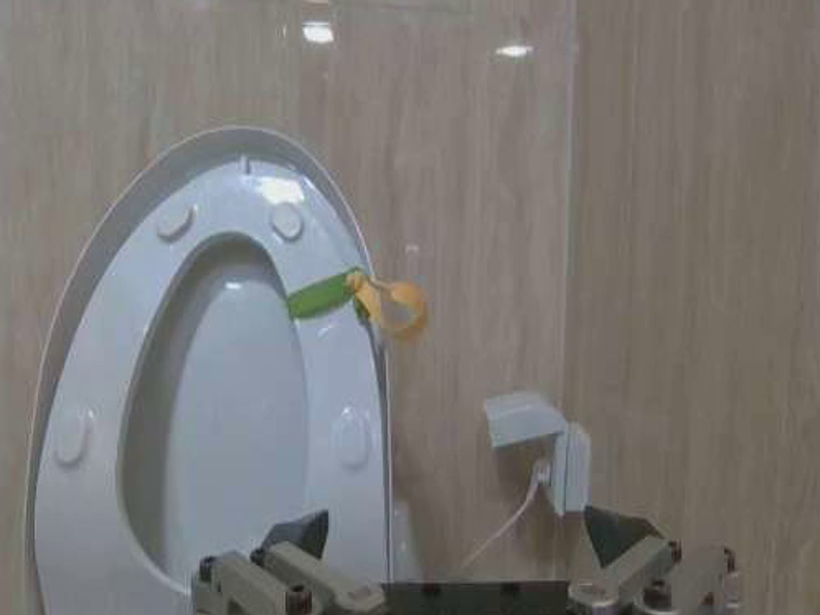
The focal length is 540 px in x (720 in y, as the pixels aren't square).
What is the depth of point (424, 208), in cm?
96.3
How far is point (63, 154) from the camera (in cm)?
90.1
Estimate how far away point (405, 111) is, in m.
0.94
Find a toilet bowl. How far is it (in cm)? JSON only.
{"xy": [205, 416], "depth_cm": 65.6}
